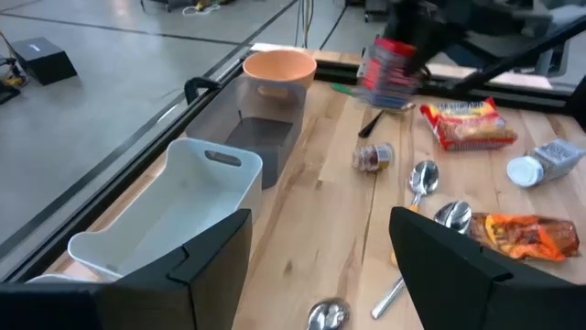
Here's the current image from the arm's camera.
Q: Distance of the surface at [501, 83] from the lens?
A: From where the picture was taken, the surface at [501, 83] is about 658 mm away.
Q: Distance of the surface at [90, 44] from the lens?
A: From where the picture was taken, the surface at [90, 44] is about 3313 mm away.
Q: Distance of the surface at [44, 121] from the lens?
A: From where the picture was taken, the surface at [44, 121] is about 2217 mm away.
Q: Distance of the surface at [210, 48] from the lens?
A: From where the picture was taken, the surface at [210, 48] is about 3226 mm away.
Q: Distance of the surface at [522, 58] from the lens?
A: From where the picture was taken, the surface at [522, 58] is about 558 mm away.
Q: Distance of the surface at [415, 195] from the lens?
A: From where the picture was taken, the surface at [415, 195] is about 438 mm away.
